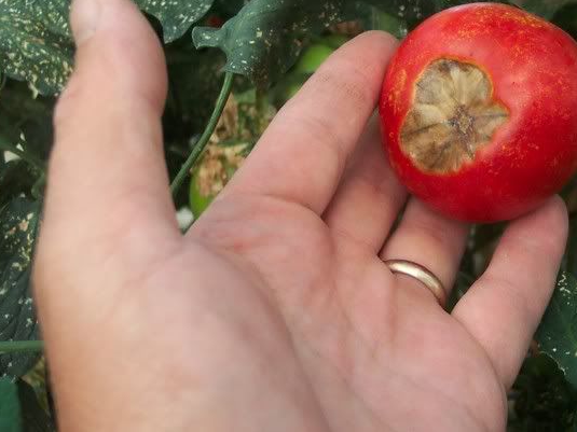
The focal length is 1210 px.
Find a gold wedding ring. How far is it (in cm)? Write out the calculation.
Location: (418, 277)
Opposite edges: (392, 259), (445, 297)
Size in the image = √((445 − 392)² + (297 − 259)²) = 65 px
True size ≈ 2.2 cm
Depth = focal length × true size / size in the image = 1210 × 2.2 / 65 = 41.0 cm
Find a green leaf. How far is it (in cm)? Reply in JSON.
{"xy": [321, 5], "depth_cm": 37.2}
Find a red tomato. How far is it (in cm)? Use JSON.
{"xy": [488, 111], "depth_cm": 35.6}
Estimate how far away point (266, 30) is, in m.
0.352
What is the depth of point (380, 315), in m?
0.366
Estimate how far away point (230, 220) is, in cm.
34.2
